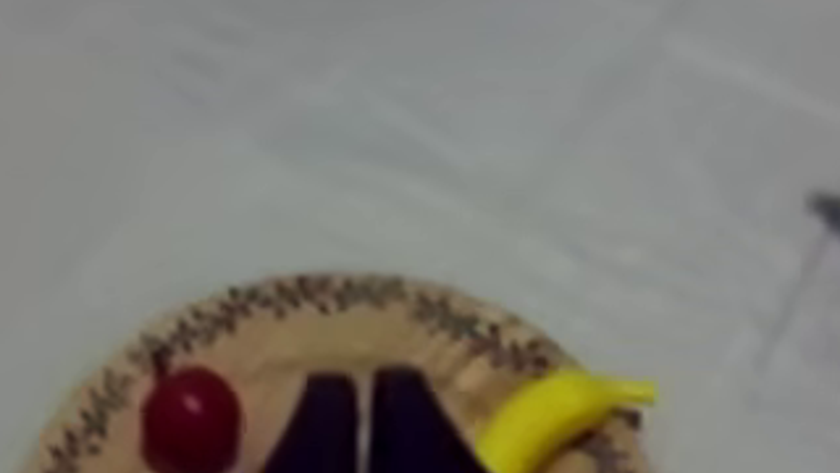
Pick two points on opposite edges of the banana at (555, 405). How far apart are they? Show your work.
Real size ≈ 3.6 cm
Edge pixels: (538, 380), (578, 439)
Size in pixels = √((578 − 538)² + (439 − 380)²) = 71 px
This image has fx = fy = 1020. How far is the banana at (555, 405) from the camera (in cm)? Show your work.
Depth = focal length × real size / size in pixels = 1020 × 3.6 / 71 = 51.7 cm
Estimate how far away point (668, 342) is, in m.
0.54
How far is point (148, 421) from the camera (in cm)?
49.4
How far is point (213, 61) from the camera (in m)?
0.73
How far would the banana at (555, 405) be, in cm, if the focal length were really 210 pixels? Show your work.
Depth = focal length × real size / size in pixels = 210 × 3.6 / 71 = 10.6 cm
